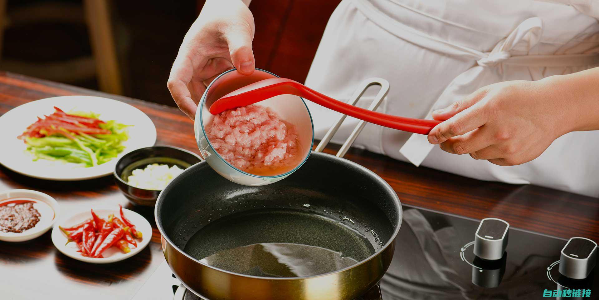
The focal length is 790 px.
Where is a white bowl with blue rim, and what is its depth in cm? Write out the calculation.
Position in the image: (275, 103)
Opposite edges: (195, 117), (313, 132)
Span in pixels = √((313 - 195)² + (132 - 117)²) = 119 px
Physical span ≈ 12.2 cm
Distance from the camera = focal length · physical span / span in pixels = 790 · 12.2 / 119 = 81.0 cm
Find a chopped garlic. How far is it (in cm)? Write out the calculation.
Position in the image: (153, 176)
Opposite edges: (127, 181), (182, 171)
Span in pixels = √((182 - 127)² + (181 - 171)²) = 56 px
Physical span ≈ 7.0 cm
Distance from the camera = focal length · physical span / span in pixels = 790 · 7.0 / 56 = 98.8 cm
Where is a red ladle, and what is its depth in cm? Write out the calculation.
Position in the image: (319, 99)
Opposite edges: (218, 99), (440, 122)
Span in pixels = √((440 - 218)² + (122 - 99)²) = 223 px
Physical span ≈ 22.3 cm
Distance from the camera = focal length · physical span / span in pixels = 790 · 22.3 / 223 = 79.0 cm
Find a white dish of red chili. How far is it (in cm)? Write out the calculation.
Position in the image: (102, 235)
Opposite edges: (52, 239), (151, 232)
Span in pixels = √((151 - 52)² + (239 - 232)²) = 99 px
Physical span ≈ 10.9 cm
Distance from the camera = focal length · physical span / span in pixels = 790 · 10.9 / 99 = 87.0 cm
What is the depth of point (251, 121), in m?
0.80
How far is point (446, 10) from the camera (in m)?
1.01
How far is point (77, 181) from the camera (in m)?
0.99
